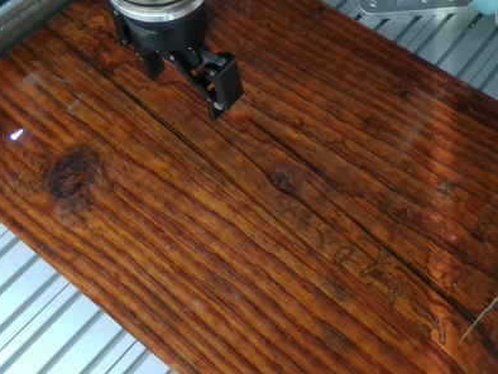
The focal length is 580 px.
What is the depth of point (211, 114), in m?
0.617
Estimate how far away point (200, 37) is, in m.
0.539
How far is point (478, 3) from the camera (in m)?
0.892
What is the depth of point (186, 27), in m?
0.515
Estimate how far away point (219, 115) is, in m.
0.617
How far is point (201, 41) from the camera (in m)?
0.544
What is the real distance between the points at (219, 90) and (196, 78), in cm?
3.1
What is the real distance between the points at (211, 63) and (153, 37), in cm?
5.8
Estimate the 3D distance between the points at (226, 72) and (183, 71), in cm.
4.7
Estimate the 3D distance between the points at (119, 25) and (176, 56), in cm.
8.6
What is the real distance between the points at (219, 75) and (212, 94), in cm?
4.7
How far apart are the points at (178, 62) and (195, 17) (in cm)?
6.0
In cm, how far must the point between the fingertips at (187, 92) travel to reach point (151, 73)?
4.6
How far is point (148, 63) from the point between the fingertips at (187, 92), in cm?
5.2
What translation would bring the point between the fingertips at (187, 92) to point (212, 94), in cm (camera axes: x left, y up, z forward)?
-3.7, -0.7, -6.3
